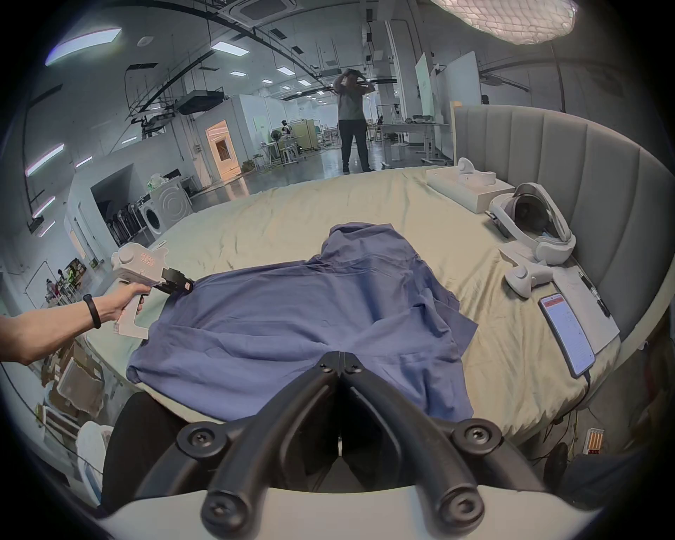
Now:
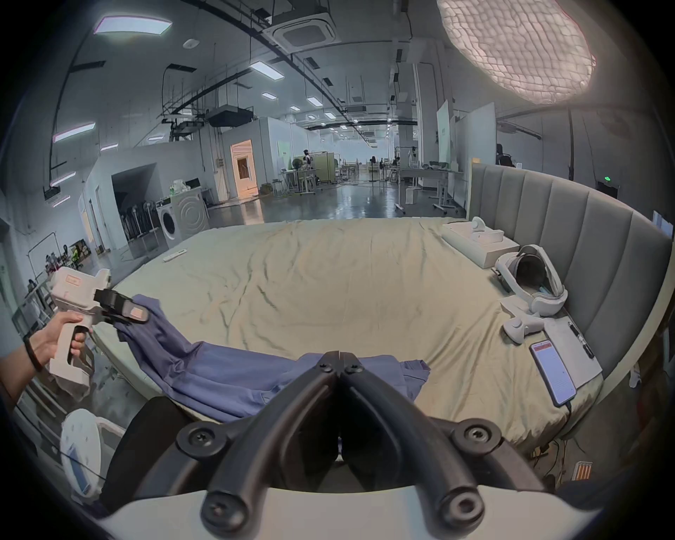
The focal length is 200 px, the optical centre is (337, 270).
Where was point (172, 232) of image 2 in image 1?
[157, 227]
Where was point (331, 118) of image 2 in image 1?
[306, 85]
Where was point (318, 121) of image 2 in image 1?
[293, 90]
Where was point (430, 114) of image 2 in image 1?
[408, 69]
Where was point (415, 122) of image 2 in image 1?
[394, 80]
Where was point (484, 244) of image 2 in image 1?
[475, 187]
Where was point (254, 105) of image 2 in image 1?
[224, 86]
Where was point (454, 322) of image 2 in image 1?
[444, 275]
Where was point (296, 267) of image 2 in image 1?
[266, 234]
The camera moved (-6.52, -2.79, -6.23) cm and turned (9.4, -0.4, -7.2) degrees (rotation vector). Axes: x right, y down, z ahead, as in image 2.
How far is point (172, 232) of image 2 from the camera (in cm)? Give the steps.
In image 1: (157, 227)
Lens distortion: too large to triangulate
Depth by eye ≈ 224.4 cm
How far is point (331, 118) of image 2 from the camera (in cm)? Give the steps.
In image 1: (306, 85)
Lens distortion: too large to triangulate
Depth by eye ≈ 594.2 cm
